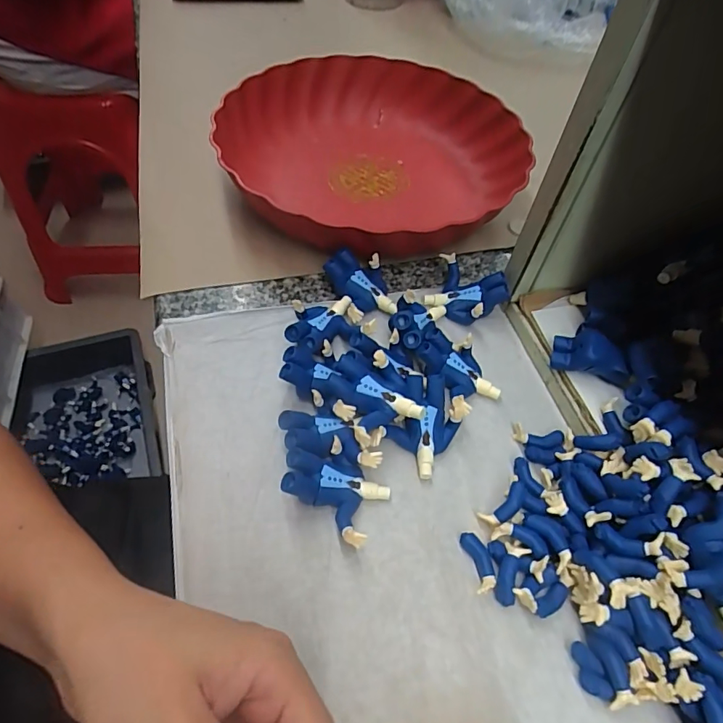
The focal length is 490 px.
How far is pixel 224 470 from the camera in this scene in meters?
0.266

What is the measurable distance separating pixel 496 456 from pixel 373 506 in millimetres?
79

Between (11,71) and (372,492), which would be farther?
(11,71)

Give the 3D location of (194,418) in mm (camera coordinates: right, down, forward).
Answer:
(-96, 33, 281)

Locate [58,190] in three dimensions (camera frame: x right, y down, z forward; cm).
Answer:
(-92.0, -51.9, 147.3)

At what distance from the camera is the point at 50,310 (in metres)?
1.266

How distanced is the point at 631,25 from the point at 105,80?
0.980 meters

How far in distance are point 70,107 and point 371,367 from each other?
1.003m

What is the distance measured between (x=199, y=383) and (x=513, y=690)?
22.6 centimetres

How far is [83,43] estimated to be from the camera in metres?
0.844

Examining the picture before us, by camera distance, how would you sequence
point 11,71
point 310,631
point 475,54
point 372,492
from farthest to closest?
point 11,71, point 475,54, point 372,492, point 310,631

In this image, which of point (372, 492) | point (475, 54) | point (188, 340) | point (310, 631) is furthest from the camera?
point (475, 54)

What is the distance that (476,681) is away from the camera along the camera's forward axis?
8.51 inches

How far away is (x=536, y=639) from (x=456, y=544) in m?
0.054

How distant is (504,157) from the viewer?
40.8 cm

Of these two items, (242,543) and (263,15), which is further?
(263,15)

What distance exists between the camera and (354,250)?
1.099 ft

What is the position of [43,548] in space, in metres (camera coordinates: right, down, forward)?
(-0.135, 0.079, 0.205)

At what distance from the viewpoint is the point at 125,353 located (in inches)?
42.66

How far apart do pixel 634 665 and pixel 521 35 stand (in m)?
0.611

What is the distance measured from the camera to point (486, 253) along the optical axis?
0.375m

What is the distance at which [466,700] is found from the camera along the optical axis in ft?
0.693

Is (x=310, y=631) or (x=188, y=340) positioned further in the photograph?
(x=188, y=340)
